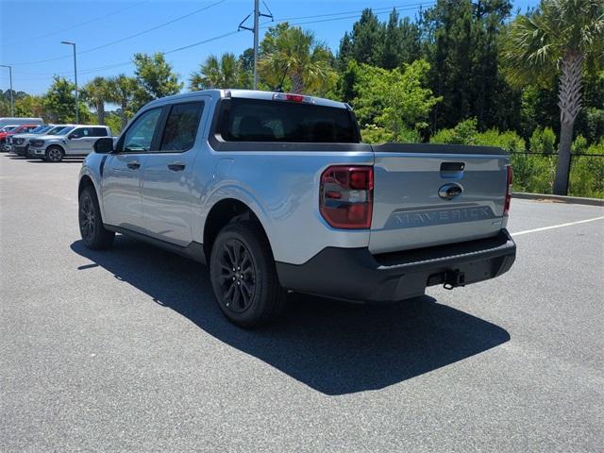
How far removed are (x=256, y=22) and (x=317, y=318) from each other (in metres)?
21.7

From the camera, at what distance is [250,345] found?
12.6ft

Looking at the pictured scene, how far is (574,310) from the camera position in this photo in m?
4.86

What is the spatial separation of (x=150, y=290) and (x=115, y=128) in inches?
2091

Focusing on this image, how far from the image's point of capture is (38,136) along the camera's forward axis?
1058 inches

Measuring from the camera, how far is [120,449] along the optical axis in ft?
8.38

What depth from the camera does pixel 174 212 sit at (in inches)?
191

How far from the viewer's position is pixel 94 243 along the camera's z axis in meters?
6.76

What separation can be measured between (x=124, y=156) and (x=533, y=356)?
452 cm

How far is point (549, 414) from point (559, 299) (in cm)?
250

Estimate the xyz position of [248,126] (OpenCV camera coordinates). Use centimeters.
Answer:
(-49, -91, 477)

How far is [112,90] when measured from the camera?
5016 centimetres

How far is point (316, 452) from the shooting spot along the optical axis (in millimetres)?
2557

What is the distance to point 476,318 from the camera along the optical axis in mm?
4566

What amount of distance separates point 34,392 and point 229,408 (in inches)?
46.8

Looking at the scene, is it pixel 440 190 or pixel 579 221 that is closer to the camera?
pixel 440 190

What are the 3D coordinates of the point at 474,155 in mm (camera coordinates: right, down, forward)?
(1304, -539, 3955)

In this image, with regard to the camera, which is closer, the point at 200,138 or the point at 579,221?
the point at 200,138

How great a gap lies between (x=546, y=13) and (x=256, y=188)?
15.5m

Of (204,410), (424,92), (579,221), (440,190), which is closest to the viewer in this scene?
(204,410)

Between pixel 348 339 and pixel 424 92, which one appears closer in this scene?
pixel 348 339

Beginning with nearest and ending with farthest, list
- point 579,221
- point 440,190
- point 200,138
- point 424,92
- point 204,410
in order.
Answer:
point 204,410 < point 440,190 < point 200,138 < point 579,221 < point 424,92

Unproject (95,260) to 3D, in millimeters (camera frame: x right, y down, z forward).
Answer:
(-2491, 416, 6312)
